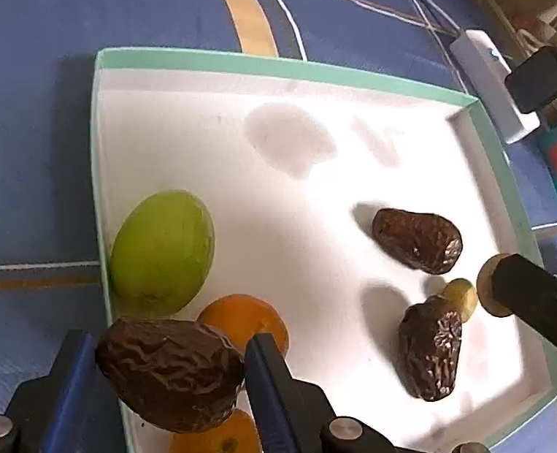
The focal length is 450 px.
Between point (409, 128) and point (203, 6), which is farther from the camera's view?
point (409, 128)

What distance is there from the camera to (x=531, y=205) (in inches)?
14.59

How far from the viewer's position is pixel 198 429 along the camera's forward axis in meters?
0.118

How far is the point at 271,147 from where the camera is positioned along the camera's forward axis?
0.804 ft

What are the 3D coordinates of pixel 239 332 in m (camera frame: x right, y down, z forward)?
(-0.014, 0.040, 0.164)

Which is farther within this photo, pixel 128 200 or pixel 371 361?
pixel 371 361

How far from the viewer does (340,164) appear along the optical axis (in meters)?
0.265

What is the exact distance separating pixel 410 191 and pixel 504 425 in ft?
0.542

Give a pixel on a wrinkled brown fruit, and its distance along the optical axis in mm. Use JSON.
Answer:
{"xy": [168, 386], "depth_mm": 110}

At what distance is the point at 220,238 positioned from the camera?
0.686 feet

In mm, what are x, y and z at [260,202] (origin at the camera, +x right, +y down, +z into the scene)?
(-9, -12, 228)

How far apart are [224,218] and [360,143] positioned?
0.376 feet

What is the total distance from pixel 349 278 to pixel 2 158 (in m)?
0.183

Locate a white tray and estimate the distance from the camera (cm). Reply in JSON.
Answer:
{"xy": [274, 68], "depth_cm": 24.1}

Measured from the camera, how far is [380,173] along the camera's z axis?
0.279 metres

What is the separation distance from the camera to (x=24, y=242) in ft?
0.544

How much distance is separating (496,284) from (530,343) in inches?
7.45

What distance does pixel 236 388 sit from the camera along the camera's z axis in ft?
0.385
